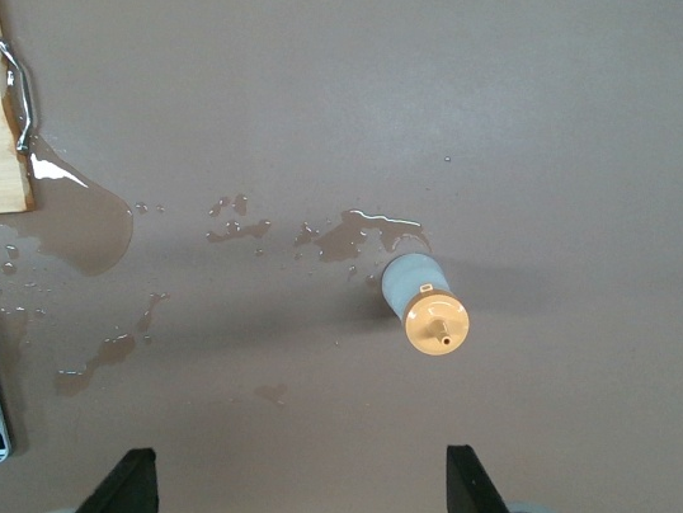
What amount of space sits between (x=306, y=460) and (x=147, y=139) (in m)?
0.42

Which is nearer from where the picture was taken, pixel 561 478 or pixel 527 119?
pixel 527 119

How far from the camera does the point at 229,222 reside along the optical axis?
55.3cm

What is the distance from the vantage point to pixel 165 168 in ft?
1.78

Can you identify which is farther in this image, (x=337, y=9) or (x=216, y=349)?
(x=216, y=349)

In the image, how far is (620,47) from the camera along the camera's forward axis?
52.0 centimetres

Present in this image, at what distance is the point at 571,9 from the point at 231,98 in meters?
0.37

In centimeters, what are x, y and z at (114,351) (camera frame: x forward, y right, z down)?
(58.0, -27.2, 11.4)

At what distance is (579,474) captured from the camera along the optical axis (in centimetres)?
60.6

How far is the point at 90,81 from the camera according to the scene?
52.8 centimetres

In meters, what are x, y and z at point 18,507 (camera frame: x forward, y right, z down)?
(0.617, -0.420, 0.326)

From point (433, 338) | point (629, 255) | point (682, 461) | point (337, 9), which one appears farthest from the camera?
point (682, 461)

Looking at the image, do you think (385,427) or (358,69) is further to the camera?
(385,427)

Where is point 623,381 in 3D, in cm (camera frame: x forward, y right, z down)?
(58.4, 33.9, 15.0)

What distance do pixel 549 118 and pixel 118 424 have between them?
0.62 m

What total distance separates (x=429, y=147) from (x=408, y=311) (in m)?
0.21

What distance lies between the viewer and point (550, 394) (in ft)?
1.93

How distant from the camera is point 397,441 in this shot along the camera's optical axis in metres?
0.60

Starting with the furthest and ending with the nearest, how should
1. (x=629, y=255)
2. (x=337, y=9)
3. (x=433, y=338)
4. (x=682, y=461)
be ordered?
(x=682, y=461)
(x=629, y=255)
(x=337, y=9)
(x=433, y=338)

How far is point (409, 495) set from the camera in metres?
0.61

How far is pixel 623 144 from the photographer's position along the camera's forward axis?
0.54 m

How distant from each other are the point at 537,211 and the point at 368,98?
0.22 meters

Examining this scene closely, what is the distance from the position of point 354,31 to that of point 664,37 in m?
0.32
